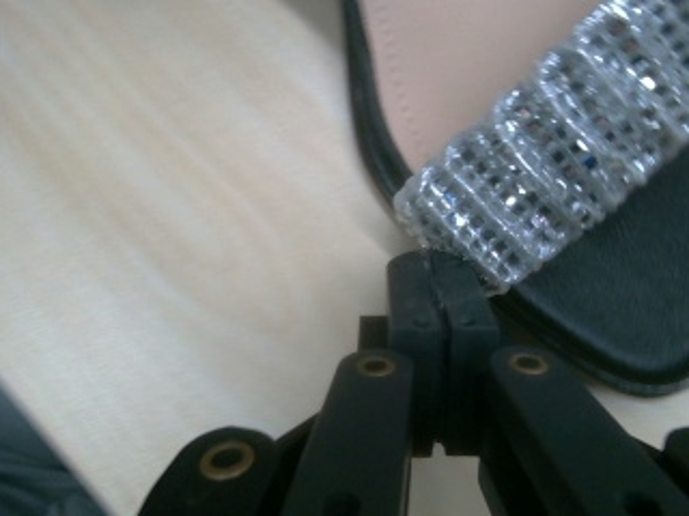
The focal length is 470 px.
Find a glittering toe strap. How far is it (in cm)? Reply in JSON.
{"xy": [526, 179], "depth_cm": 9.1}
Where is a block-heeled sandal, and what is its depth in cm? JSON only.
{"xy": [644, 302], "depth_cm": 11.8}
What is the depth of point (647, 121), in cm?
10.3
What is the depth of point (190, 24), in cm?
12.9
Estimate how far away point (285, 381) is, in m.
0.12
